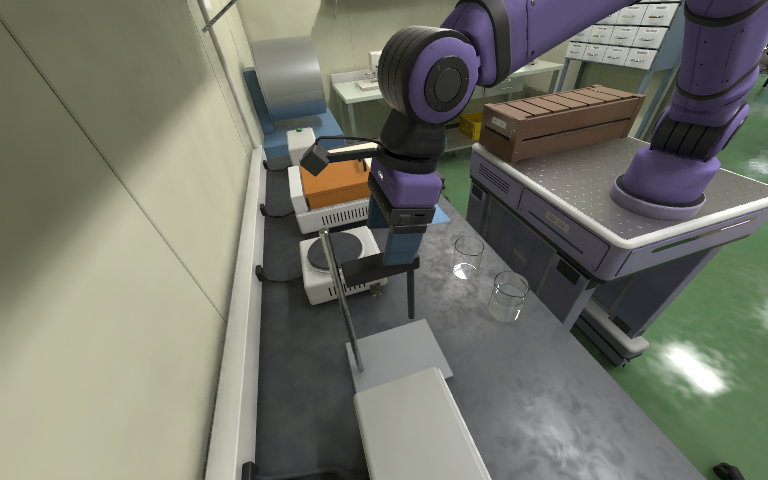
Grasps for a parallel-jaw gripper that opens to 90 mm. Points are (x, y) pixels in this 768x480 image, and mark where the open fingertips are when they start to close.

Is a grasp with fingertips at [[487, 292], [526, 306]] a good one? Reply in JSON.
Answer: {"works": true}

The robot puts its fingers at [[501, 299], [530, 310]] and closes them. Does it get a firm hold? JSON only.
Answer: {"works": false, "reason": "finger_hits_object"}

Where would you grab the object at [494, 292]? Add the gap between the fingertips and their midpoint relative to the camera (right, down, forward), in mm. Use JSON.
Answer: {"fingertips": [[487, 295], [527, 304]], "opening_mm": 79, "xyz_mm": [265, 129, 609]}

